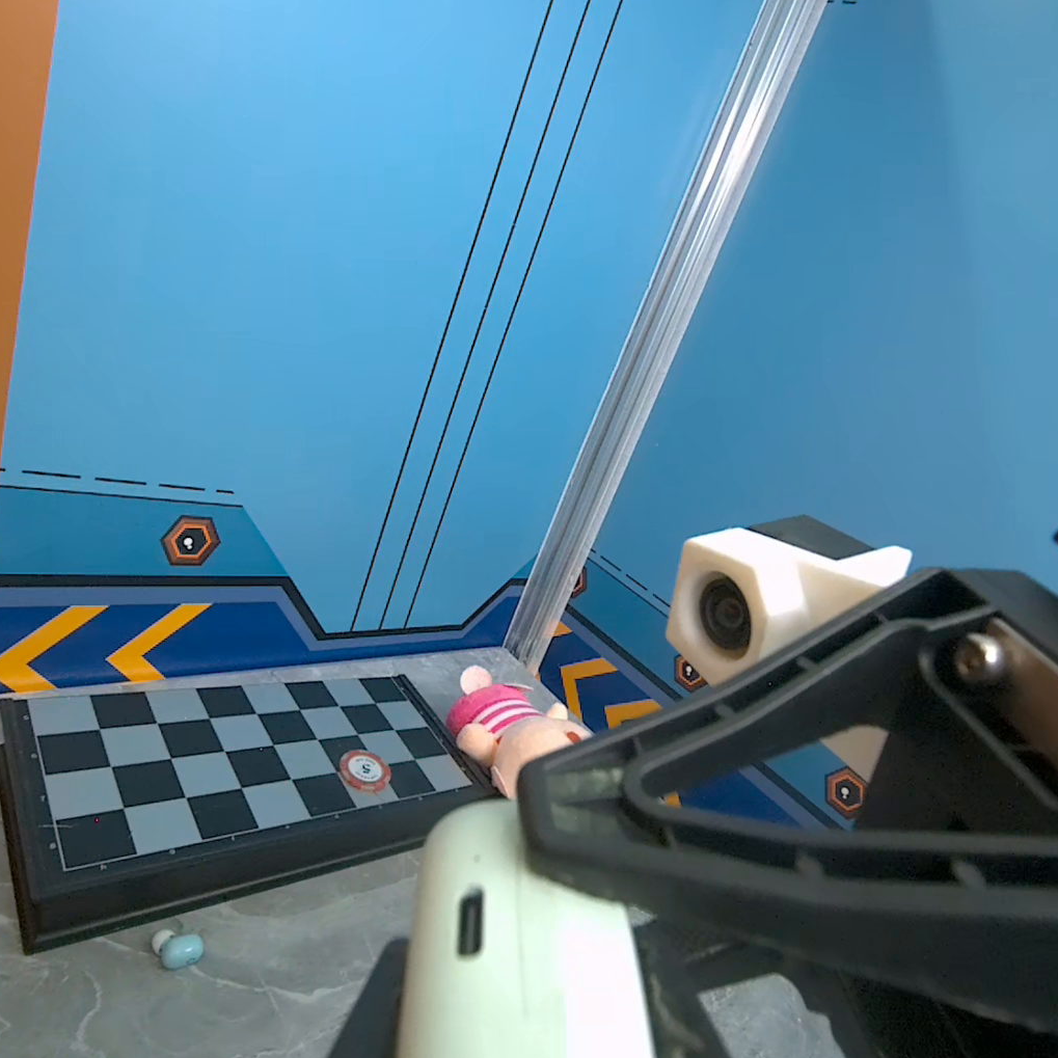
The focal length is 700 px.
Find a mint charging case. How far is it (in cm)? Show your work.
Position in the image: (525, 1002)
Edges: (401, 1006), (646, 1006)
Size in the image = 646 − 401 = 245 px
Real size ≈ 2.5 cm
Distance from the camera = focal length × real size ÷ size in the image = 700 × 2.5 ÷ 245 = 7.1 cm
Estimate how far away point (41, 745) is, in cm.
43.8
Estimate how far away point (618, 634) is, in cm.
86.6
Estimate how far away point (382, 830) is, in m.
0.51
